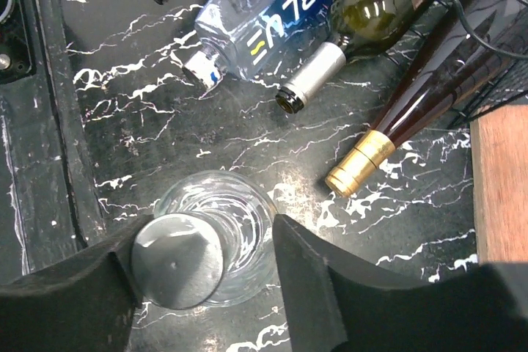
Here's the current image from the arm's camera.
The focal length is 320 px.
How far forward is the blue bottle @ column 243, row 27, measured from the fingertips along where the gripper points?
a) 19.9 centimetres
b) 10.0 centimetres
a
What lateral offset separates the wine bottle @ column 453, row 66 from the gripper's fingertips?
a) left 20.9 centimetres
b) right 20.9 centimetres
b
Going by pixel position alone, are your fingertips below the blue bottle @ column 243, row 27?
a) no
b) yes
b
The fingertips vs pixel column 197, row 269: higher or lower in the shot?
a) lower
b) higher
b
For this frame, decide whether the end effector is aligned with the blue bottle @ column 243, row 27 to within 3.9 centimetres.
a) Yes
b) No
a
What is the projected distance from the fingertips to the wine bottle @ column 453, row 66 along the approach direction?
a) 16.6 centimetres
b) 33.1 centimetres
a
